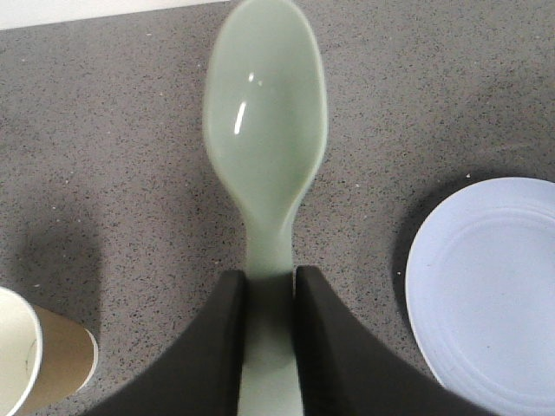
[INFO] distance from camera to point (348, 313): 9.3 cm.
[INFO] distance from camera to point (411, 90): 46.7 cm.
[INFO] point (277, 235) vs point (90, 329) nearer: Point (277, 235).
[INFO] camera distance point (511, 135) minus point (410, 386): 37.9 cm.
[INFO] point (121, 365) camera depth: 37.0 cm.
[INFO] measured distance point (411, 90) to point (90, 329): 39.6 cm.
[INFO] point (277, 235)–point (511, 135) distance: 41.8 cm.
